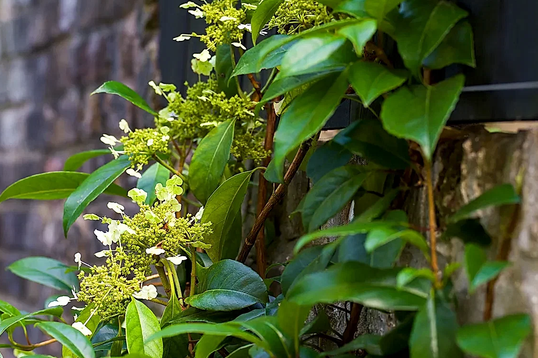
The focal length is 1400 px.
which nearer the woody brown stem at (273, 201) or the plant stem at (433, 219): the plant stem
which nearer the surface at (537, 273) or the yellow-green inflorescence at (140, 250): the surface at (537, 273)
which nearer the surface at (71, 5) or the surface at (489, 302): the surface at (489, 302)
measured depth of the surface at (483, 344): 1.11 metres
